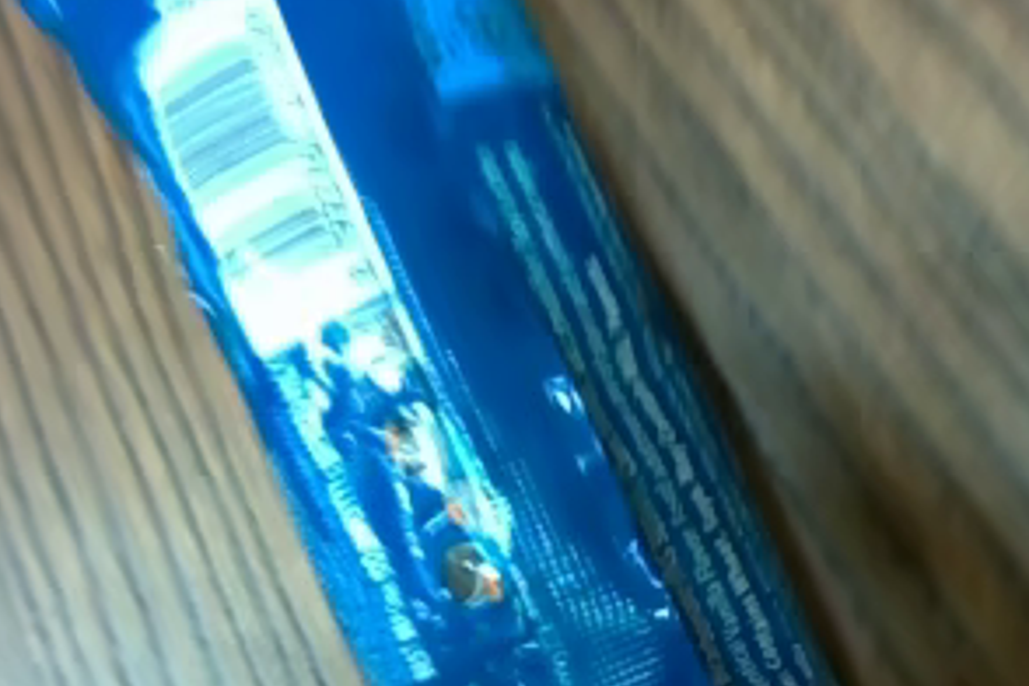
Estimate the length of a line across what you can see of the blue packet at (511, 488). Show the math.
True size ≈ 4.6 cm
Edge pixels: (317, 569), (705, 408)
Apparent size = √((705 − 317)² + (569 − 408)²) = 420 px
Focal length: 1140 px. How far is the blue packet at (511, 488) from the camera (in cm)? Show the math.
Depth = focal length × true size / apparent size = 1140 × 4.6 / 420 = 12.5 cm
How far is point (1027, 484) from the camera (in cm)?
13.5
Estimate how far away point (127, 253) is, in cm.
15.9
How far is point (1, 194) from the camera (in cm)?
16.3
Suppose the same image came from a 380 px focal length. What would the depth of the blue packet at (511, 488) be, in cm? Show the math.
Depth = focal length × true size / apparent size = 380 × 4.6 / 420 = 4.2 cm
